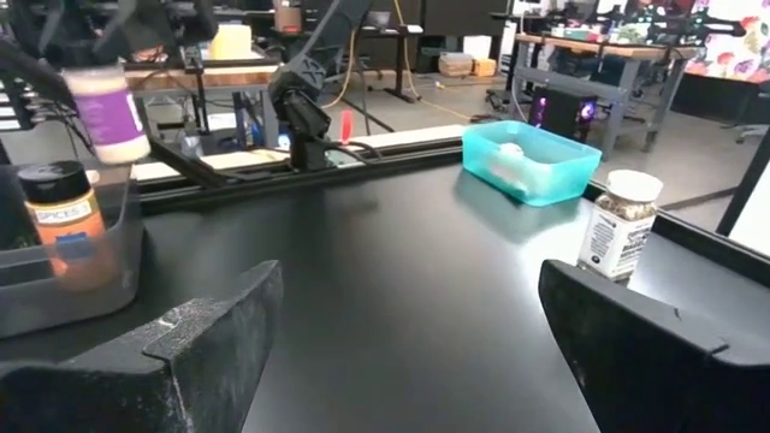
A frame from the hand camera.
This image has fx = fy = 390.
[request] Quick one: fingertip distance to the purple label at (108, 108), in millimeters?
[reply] 374
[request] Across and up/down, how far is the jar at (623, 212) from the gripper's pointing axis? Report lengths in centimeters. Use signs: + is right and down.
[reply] 21.4, 7.2
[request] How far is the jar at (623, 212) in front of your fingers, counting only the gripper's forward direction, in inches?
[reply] 9.7
